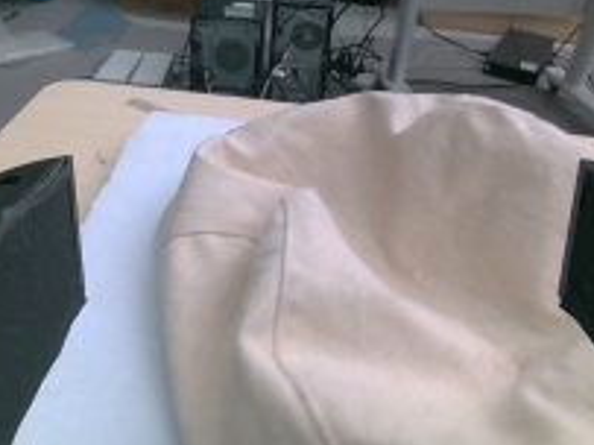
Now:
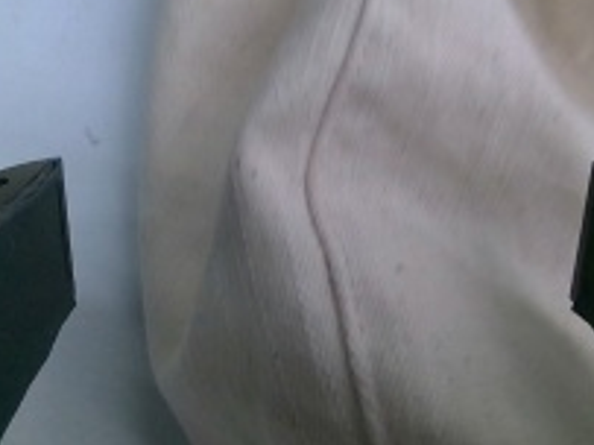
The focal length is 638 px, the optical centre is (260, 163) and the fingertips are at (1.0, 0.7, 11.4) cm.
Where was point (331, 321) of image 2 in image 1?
[301, 407]
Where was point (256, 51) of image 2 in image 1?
[228, 307]
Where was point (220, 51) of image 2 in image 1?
[207, 312]
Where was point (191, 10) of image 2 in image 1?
[184, 294]
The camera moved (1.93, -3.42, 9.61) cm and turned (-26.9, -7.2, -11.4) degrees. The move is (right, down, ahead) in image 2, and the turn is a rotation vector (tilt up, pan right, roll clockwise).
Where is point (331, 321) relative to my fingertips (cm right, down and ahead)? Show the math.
In image 1: (301, 407)
Lens distortion: small
Corrected for the turn = (301, 407) rotated by (26.9, 7.2, 11.4) degrees = (361, 110)
Shift in y = 110 - 321 = -211 px
Pixels from centre = 110 - 163 = -53 px
Depth = (focal length * move down - pixels from centre * move ahead) / shift = (638 * (-3.42) - (-53) * 9.61) / (-211) = (-2181.96 - (-509.33)) / (-211) = -1672.63 / (-211) = 7.9 cm
Right of the camera = (x - centre x) * depth / focal length = (331 - 260) * 7.9 / 638 = 0.9 cm
Down from the camera = (y - centre y) * depth / focal length = (321 - 163) * 7.9 / 638 = 2.0 cm
From the fingertips = (right, down, depth) - fingertips = (0.9, 2.0, 7.9) - (1.0, 0.7, 11.4) = (-0.1, 1.3, -3.5) cm
Would closing now pinch that exact spot? maybe
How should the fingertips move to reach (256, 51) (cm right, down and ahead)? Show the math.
In image 1: (228, 307)
Lens distortion: small
Corrected for the turn = (228, 307) rotated by (26.9, 7.2, 11.4) degrees = (312, 2)
Shift in x = 312 - 256 = 56 px
Pixels from centre = 312 - 260 = 52 px
Depth = (focal length * move right - pixels from centre * move ahead) / shift = (638 * 1.93 - 52 * 9.61) / 56 = (1231.34 - 499.72) / 56 = 731.62 / 56 = 13.1 cm
Right of the camera = (x - centre x) * depth / focal length = (256 - 260) * 13.1 / 638 = -0.1 cm
Down from the camera = (y - centre y) * depth / focal length = (51 - 163) * 13.1 / 638 = -2.3 cm
From the fingertips = (right, down, depth) - fingertips = (-0.1, -2.3, 13.1) - (1.0, 0.7, 11.4) = (-1.1, -3.0, 1.7) cm
Would closing now pinch that exact spot? no
